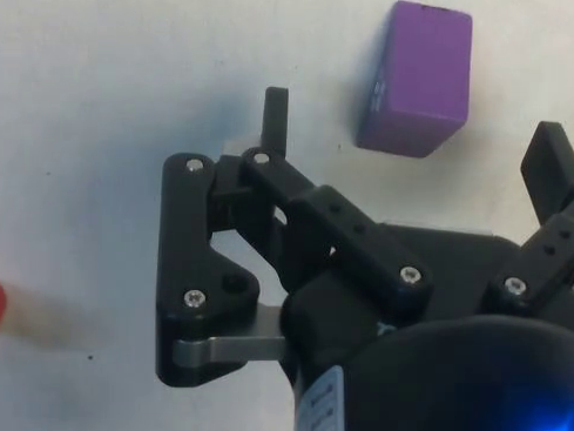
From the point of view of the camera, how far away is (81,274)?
1.022ft

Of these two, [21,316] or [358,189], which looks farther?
[21,316]

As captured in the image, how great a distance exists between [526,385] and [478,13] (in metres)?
0.182

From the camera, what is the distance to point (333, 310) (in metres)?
0.137

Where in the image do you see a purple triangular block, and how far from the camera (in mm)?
(414, 80), 245 mm

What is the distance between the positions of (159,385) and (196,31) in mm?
177

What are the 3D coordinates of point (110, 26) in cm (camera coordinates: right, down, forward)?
(-6.2, -6.7, 25.6)

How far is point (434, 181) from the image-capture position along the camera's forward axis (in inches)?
11.56

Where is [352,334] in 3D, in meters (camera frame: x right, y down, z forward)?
(0.012, 0.022, 0.132)

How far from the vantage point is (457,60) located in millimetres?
249

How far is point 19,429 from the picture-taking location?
36.0 centimetres

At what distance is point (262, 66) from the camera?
265 millimetres

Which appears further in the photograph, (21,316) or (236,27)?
(21,316)

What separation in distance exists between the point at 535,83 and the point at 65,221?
0.195m

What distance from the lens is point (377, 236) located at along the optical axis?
0.479 ft

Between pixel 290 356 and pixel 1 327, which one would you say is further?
pixel 1 327

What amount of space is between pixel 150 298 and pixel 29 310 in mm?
53

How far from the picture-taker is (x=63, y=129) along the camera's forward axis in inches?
10.87
